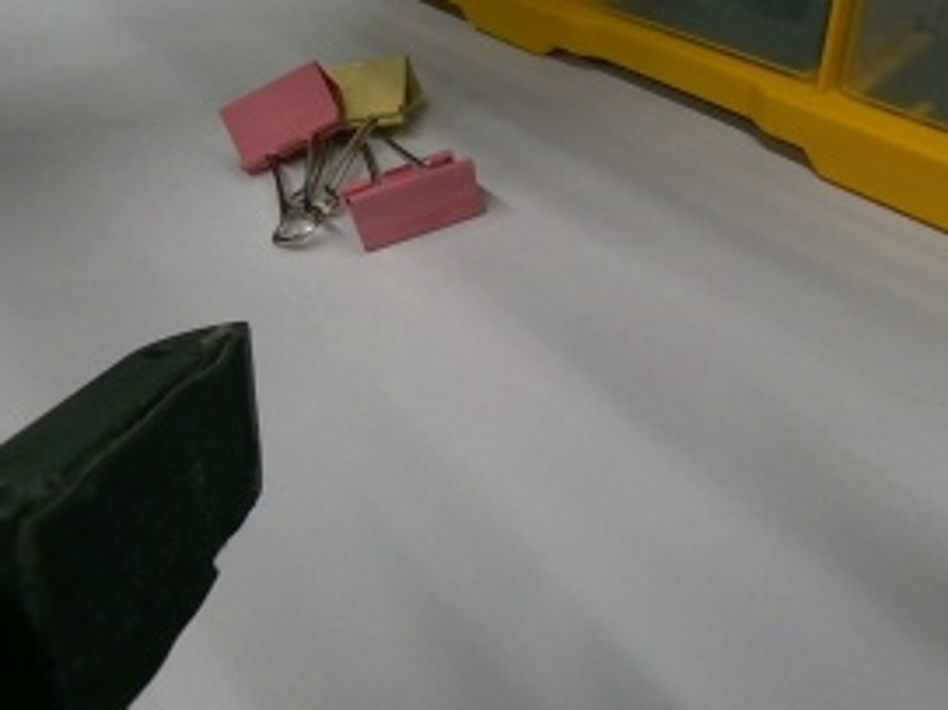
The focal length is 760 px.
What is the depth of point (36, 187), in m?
0.294
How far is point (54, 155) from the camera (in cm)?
31.1
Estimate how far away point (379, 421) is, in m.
0.197
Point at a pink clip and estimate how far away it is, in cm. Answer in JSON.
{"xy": [421, 197], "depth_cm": 24.7}
